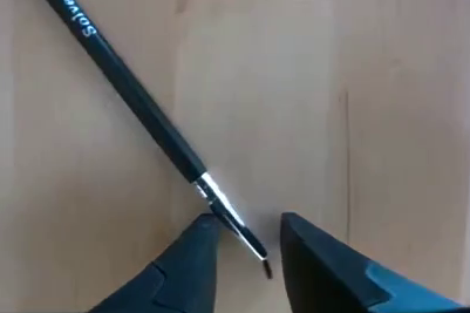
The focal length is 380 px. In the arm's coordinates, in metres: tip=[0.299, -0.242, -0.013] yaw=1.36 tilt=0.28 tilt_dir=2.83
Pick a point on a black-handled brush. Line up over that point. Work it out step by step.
Black-handled brush: at (138, 100)
Spot straight below the gripper: (254, 232)
Offset right in the image ≈ -0.031 m
Offset up in the image ≈ 0.036 m
Image right, in the arm's axes = (cos(yaw), sin(yaw)) = (cos(1.36), sin(1.36)) = (0.209, 0.978)
Image up, in the arm's axes = (-sin(yaw), cos(yaw)) = (-0.978, 0.209)
Move = offset right × image right + offset up × image up = -0.031 × (0.209, 0.978) + 0.036 × (-0.978, 0.209) = (-0.042, -0.023) m
Goal = tip + move = (0.299, -0.242) + (-0.042, -0.023) = (0.257, -0.265) m
Distance to move = √((-0.042)² + (-0.023)²) = 0.048 m
Lined up already (within 0.02 m)? 0.048 ≥ 0.02, so no
